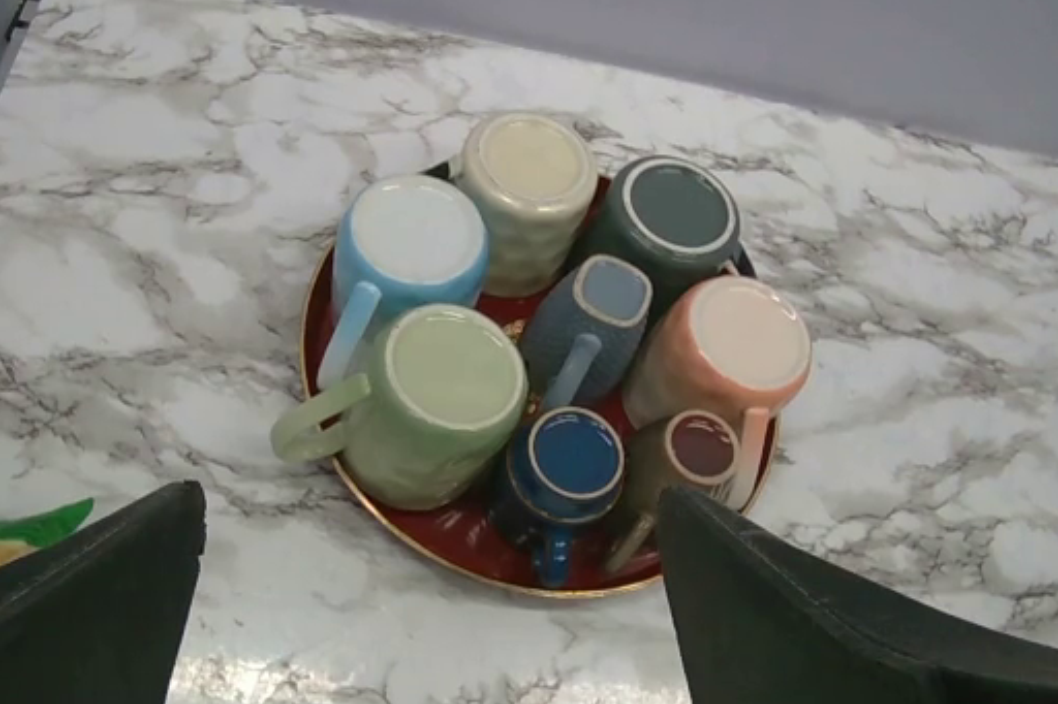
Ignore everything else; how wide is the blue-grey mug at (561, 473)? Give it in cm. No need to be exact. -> 6 centimetres.
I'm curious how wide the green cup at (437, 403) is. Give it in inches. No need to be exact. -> 4 inches.
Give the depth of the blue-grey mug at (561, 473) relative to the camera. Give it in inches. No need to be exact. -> 16 inches.
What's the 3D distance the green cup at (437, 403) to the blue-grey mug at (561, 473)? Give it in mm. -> 71 millimetres.
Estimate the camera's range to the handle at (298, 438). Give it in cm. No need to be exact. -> 42 centimetres.
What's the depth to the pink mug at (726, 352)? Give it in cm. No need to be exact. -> 44 centimetres.
